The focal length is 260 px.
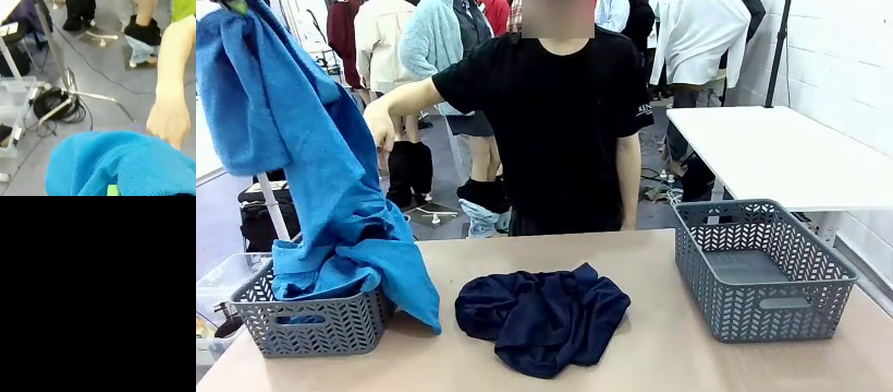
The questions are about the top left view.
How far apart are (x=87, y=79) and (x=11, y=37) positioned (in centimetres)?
81.1

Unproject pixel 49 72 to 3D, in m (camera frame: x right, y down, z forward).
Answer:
(-0.470, -0.246, 2.461)

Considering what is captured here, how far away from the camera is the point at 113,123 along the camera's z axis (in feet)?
6.353

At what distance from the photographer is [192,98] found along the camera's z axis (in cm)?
196.8

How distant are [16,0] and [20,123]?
3.076 ft

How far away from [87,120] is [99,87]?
1.160 ft

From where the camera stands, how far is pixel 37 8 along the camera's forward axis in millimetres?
1400

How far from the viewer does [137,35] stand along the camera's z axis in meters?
2.029

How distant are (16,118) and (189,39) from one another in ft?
5.341

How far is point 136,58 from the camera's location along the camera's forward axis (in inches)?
88.60

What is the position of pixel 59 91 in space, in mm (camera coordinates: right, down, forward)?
(-336, -61, 2224)

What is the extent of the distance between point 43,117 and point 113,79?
2.343ft

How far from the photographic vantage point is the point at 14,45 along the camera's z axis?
2.283 meters

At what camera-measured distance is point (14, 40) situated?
2.242m

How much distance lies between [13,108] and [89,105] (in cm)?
62.3

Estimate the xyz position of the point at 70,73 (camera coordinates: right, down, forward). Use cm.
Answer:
(-25.4, -22.8, 237.7)

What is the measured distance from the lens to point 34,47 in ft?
9.097

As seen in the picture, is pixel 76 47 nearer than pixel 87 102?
No

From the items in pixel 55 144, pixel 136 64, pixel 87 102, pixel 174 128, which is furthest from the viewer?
pixel 136 64

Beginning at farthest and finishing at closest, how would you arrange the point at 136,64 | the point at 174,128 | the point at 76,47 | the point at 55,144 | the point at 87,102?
the point at 76,47 > the point at 136,64 > the point at 87,102 > the point at 55,144 > the point at 174,128

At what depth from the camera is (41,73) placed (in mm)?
2478

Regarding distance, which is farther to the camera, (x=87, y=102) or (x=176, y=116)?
(x=87, y=102)

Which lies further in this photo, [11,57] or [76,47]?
[76,47]
